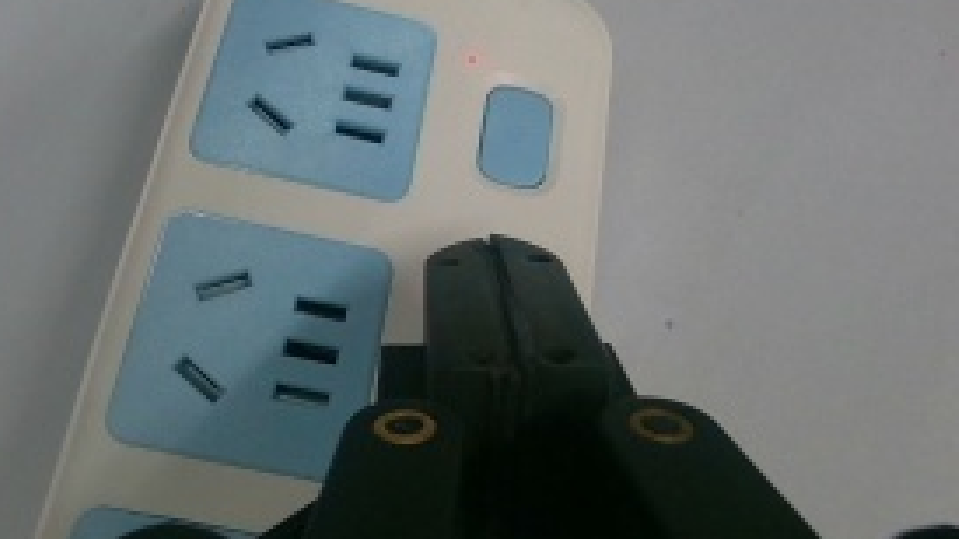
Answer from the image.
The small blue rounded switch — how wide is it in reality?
roughly 0.012 meters

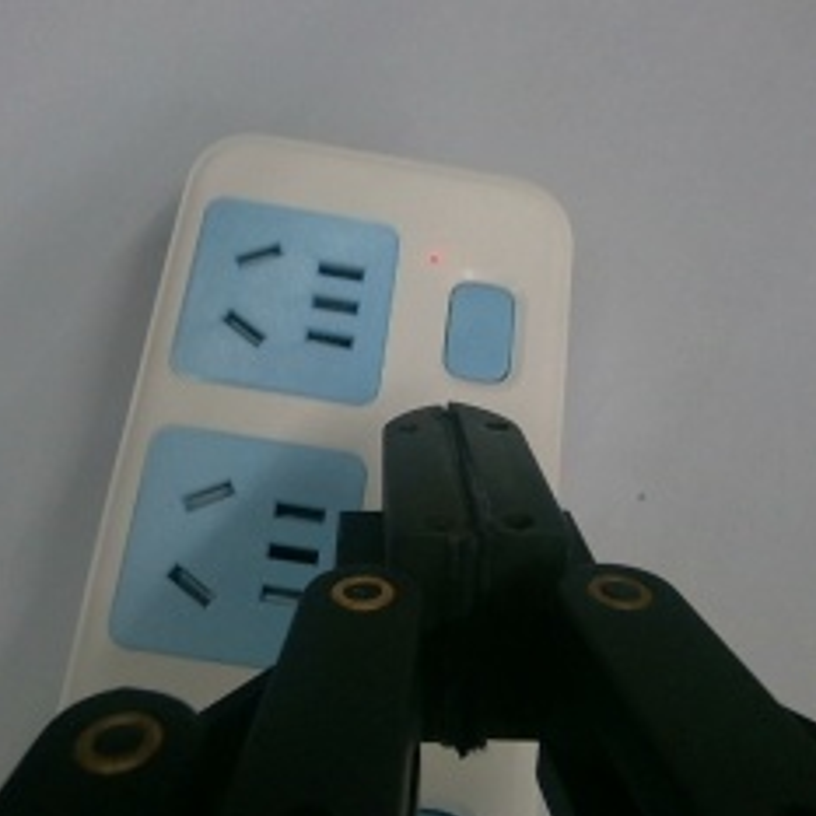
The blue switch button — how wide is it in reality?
roughly 0.012 meters

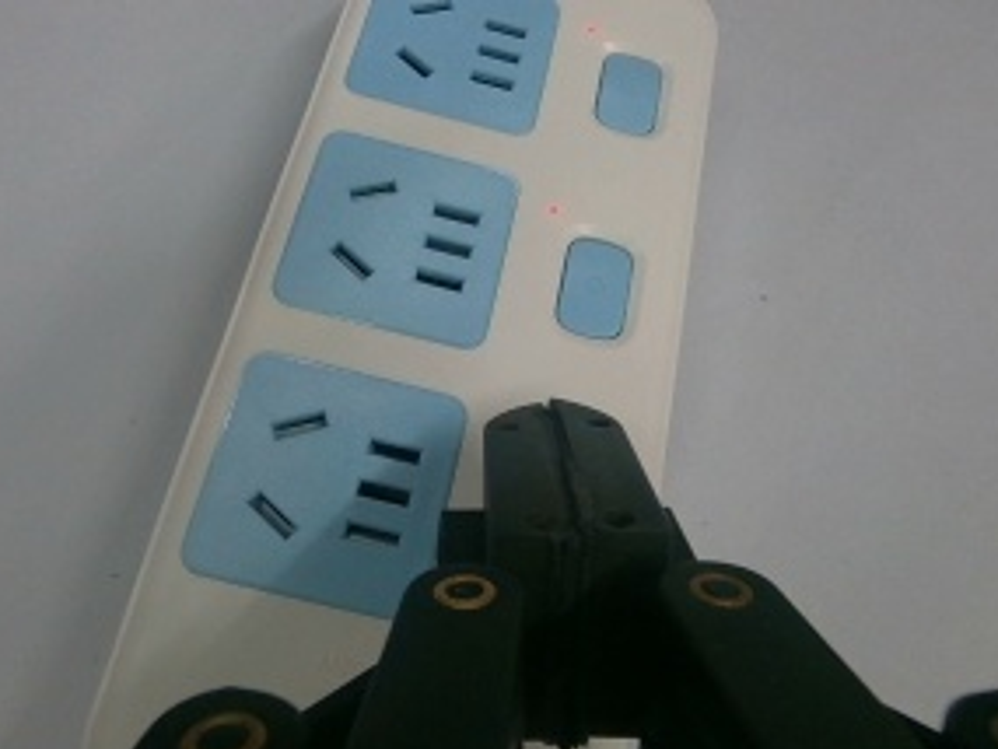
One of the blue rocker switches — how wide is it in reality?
roughly 0.011 meters

